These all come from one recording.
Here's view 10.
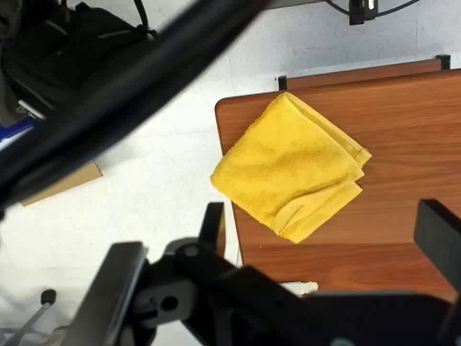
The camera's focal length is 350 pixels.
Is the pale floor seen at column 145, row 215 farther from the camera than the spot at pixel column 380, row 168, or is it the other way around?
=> The pale floor seen at column 145, row 215
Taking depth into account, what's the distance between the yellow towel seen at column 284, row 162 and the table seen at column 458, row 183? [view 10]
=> 23.0 cm
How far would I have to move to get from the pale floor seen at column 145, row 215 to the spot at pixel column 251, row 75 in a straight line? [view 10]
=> 71.4 cm
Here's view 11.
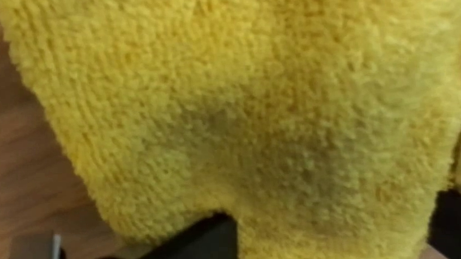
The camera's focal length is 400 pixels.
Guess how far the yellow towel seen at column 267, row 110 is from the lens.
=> 11.8 cm
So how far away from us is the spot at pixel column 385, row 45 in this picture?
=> 10.6 cm
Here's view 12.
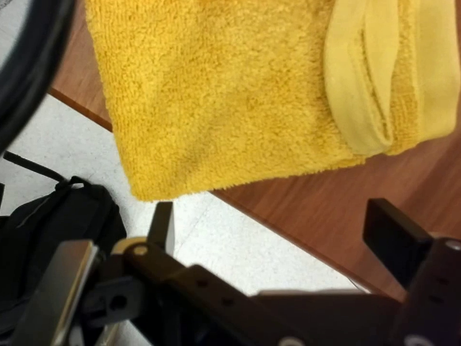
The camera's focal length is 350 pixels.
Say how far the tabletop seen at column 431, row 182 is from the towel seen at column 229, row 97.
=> 10.5 cm
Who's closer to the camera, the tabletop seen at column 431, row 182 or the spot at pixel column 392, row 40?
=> The spot at pixel column 392, row 40
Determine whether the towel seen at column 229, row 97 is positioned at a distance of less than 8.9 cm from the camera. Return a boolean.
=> False
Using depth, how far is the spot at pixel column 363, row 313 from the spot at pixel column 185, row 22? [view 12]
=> 13.3 cm
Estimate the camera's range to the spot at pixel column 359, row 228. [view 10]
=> 49.7 cm
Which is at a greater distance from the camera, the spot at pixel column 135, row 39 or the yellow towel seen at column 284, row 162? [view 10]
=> The spot at pixel column 135, row 39
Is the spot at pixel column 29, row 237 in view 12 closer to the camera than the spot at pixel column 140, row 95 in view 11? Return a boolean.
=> False
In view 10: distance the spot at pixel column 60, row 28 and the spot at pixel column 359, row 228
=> 93.9 cm
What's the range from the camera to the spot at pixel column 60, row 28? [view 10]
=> 99.7 cm
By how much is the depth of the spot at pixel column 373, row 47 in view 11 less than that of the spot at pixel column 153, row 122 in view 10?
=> 119.2 cm
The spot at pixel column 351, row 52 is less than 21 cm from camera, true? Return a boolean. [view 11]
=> True
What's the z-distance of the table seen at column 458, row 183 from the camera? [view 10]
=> 44.1 cm
